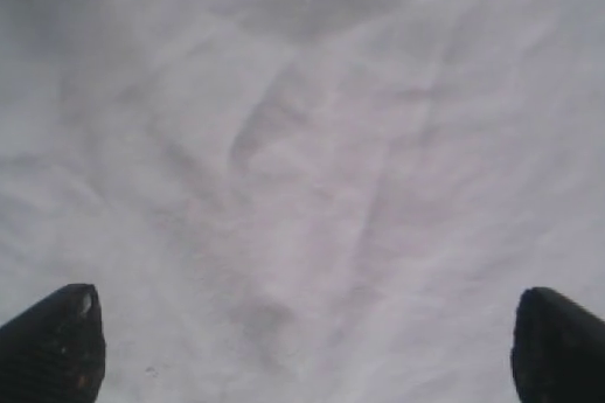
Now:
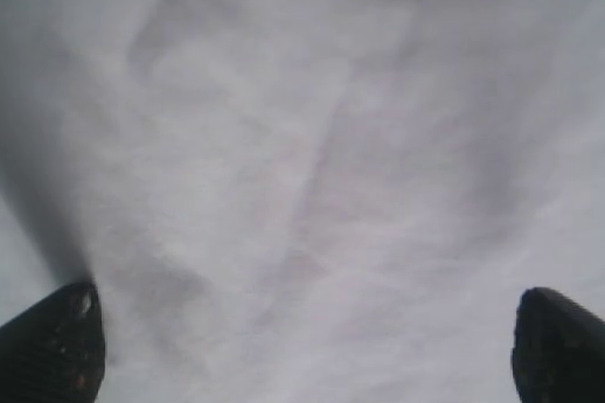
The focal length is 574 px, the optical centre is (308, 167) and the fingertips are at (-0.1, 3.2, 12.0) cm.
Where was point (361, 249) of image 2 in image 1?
[407, 278]
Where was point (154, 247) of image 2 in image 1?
[256, 288]
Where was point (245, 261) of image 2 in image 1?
[320, 294]
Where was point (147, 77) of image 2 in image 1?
[245, 169]
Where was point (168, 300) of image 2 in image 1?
[267, 327]
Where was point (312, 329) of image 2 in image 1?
[374, 341]
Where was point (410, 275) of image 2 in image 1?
[446, 295]
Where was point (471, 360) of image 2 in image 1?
[498, 357]
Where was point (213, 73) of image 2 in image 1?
[290, 160]
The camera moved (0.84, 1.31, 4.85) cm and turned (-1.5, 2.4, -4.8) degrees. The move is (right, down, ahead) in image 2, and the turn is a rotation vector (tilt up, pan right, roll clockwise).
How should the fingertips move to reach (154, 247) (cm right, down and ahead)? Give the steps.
In image 1: (256, 288)
Lens distortion: small
Corrected for the turn = (256, 288) rotated by (1.5, -2.4, 4.8) degrees = (223, 267)
Disparity in x = 223 - 154 = 69 px
Pixels from centre = 223 - 308 = -85 px
Depth = (focal length × move right - pixels from centre × move ahead) / disparity = (574 × 0.84 - (-85) × 4.85) / 69 = (482.16 - (-412.25)) / 69 = 894.41 / 69 = 13.0 cm
Right of the camera = (x - centre x) × depth / focal length = (154 - 308) × 13.0 / 574 = -3.5 cm
Down from the camera = (y - centre y) × depth / focal length = (247 - 167) × 13.0 / 574 = 1.8 cm
From the fingertips = (right, down, depth) - fingertips = (-3.5, 1.8, 13.0) - (-0.1, 3.2, 12.0) = (-3.4, -1.4, 1.0) cm
Would closing now pinch that exact spot? maybe
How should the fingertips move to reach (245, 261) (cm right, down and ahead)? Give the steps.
In image 1: (320, 294)
Lens distortion: small
Corrected for the turn = (320, 294) rotated by (1.5, -2.4, 4.8) degrees = (286, 278)
Disparity in x = 286 - 245 = 41 px
Pixels from centre = 286 - 308 = -22 px
Depth = (focal length × move right - pixels from centre × move ahead) / disparity = (574 × 0.84 - (-22) × 4.85) / 41 = (482.16 - (-106.7)) / 41 = 588.86 / 41 = 14.4 cm
Right of the camera = (x - centre x) × depth / focal length = (245 - 308) × 14.4 / 574 = -1.6 cm
Down from the camera = (y - centre y) × depth / focal length = (261 - 167) × 14.4 / 574 = 2.4 cm
From the fingertips = (right, down, depth) - fingertips = (-1.6, 2.4, 14.4) - (-0.1, 3.2, 12.0) = (-1.5, -0.8, 2.4) cm
Would closing now pinch that exact spot? no
